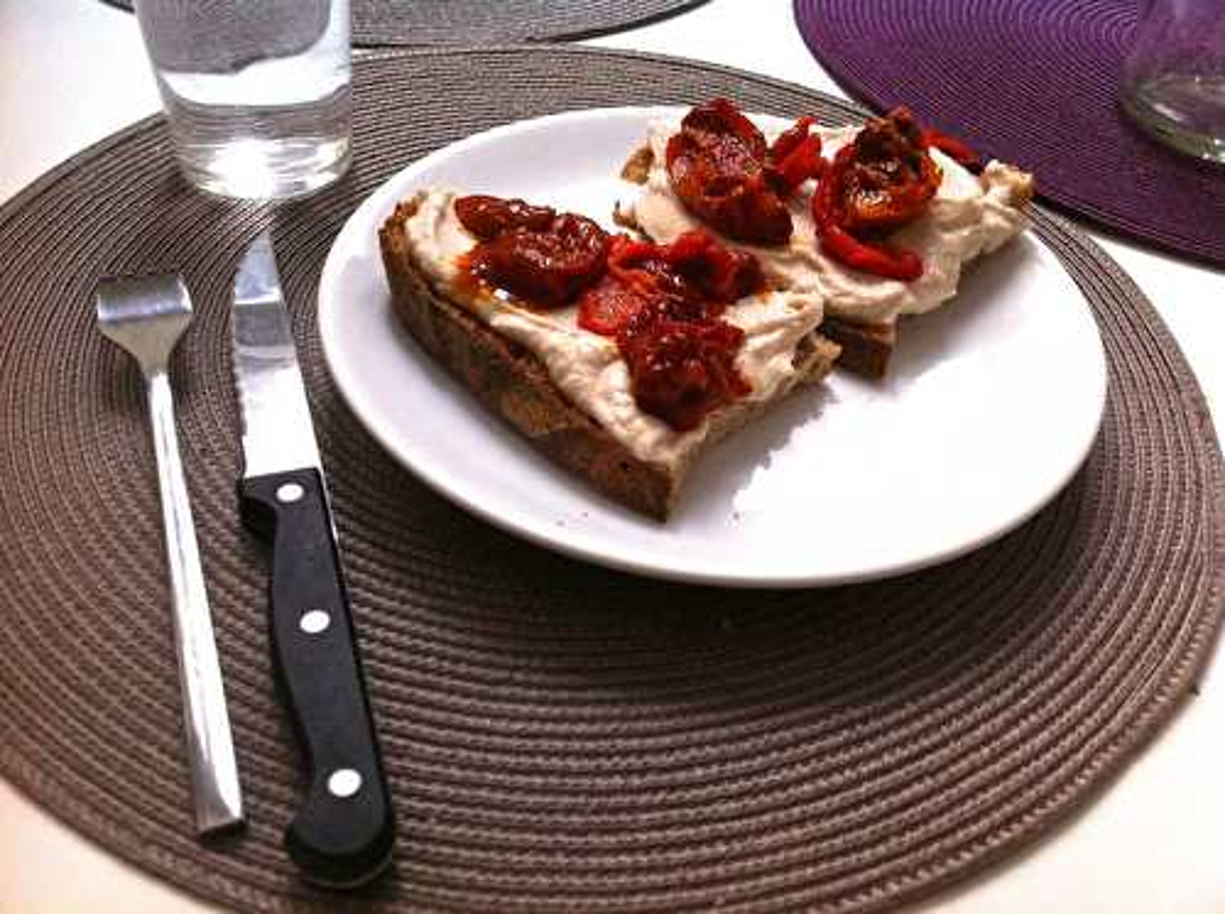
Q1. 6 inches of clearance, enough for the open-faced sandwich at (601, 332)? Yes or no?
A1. Yes.

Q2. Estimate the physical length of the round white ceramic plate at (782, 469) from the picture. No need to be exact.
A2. 8 inches.

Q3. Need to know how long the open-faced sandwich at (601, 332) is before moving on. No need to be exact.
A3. 5 inches.

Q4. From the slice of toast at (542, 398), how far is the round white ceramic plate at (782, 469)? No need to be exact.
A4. 3 inches.

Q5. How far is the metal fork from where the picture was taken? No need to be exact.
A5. 17 inches.

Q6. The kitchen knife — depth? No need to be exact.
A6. 17 inches.

